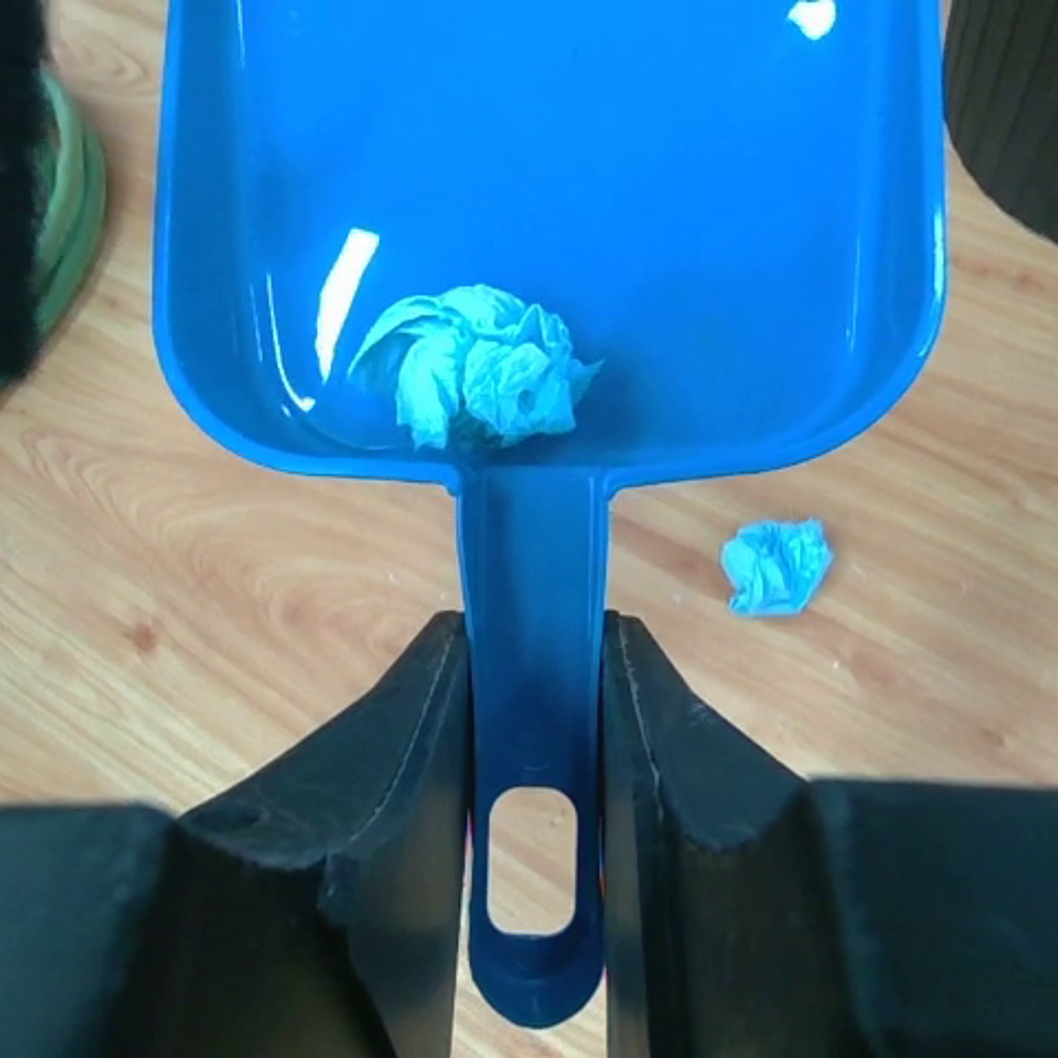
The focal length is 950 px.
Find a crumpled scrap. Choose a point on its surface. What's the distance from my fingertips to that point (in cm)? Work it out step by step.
Where the fingertips would meet: pixel (494, 638), depth ≈ 14.9 cm
Crumpled scrap: pixel (492, 371), depth ≈ 13.9 cm
Forward = object depth - fingertip depth = 13.9 - 14.9 = -1.0 cm
Right of the fingertips ≈ 0.0 cm
Down from the fingertips ≈ -4.0 cm
Straight-line distance = √(forward² + right² + down²) = √((-1.0)² + 0.0² + (-4.0)²) = 4.1 cm
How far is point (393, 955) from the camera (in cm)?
7.6
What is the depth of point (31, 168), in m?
0.15
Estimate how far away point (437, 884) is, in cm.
10.4
